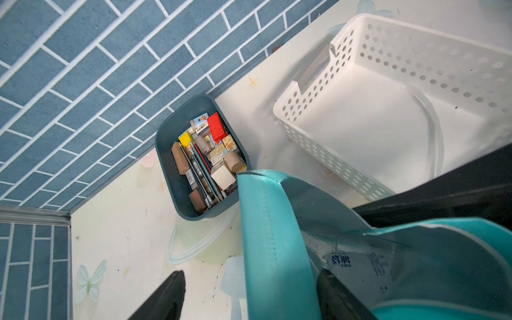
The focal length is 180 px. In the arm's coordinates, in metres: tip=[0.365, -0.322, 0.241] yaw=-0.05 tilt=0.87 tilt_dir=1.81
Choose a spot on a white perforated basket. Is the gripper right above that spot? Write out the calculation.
White perforated basket: at (351, 110)
Going straight down, the gripper lands at: (294, 251)
Error right in the picture ≈ 0.125 m
Error up in the picture ≈ 0.230 m
Picture right, in the arm's axes = (cos(yaw), sin(yaw)) = (cos(-0.05), sin(-0.05)) = (0.999, -0.050)
Picture up, in the arm's axes = (-sin(yaw), cos(yaw)) = (0.050, 0.999)
Move = error right * picture right + error up * picture up = 0.125 * (0.999, -0.050) + 0.230 * (0.050, 0.999) = (0.136, 0.224) m
New position = tip + move = (0.365, -0.322) + (0.136, 0.224) = (0.501, -0.098) m
Length of the move = sqrt(0.136^2 + 0.224^2) = 0.262 m
Lined up (within 0.02 m)? 0.262 >= 0.02, so no
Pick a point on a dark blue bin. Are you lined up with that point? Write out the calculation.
Dark blue bin: at (201, 103)
Going straight down, the gripper lands at: (294, 251)
Error right in the picture ≈ -0.181 m
Error up in the picture ≈ 0.295 m
Picture right, in the arm's axes = (cos(yaw), sin(yaw)) = (cos(-0.05), sin(-0.05)) = (0.999, -0.050)
Picture up, in the arm's axes = (-sin(yaw), cos(yaw)) = (0.050, 0.999)
Move = error right * picture right + error up * picture up = -0.181 * (0.999, -0.050) + 0.295 * (0.050, 0.999) = (-0.166, 0.304) m
New position = tip + move = (0.365, -0.322) + (-0.166, 0.304) = (0.199, -0.018) m
Length of the move = sqrt((-0.166)^2 + 0.304^2) = 0.346 m
Lined up (within 0.02 m)? 0.346 >= 0.02, so no
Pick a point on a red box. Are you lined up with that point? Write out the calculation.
Red box: at (216, 124)
Going straight down, the gripper lands at: (294, 251)
Error right in the picture ≈ -0.147 m
Error up in the picture ≈ 0.242 m
Picture right, in the arm's axes = (cos(yaw), sin(yaw)) = (cos(-0.05), sin(-0.05)) = (0.999, -0.050)
Picture up, in the arm's axes = (-sin(yaw), cos(yaw)) = (0.050, 0.999)
Move = error right * picture right + error up * picture up = -0.147 * (0.999, -0.050) + 0.242 * (0.050, 0.999) = (-0.135, 0.249) m
New position = tip + move = (0.365, -0.322) + (-0.135, 0.249) = (0.230, -0.073) m
Length of the move = sqrt((-0.135)^2 + 0.249^2) = 0.283 m
Lined up (within 0.02 m)? 0.283 >= 0.02, so no
